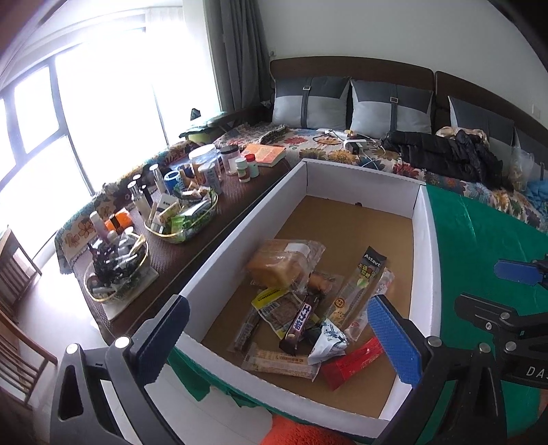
### So how far away from us is the point at (195, 254) in this picture?
20.8 inches

### How far is the white box at (423, 260) away from the point at (374, 399)?
9.0 inches

### The white box at (423, 260) — depth?
11.3 inches

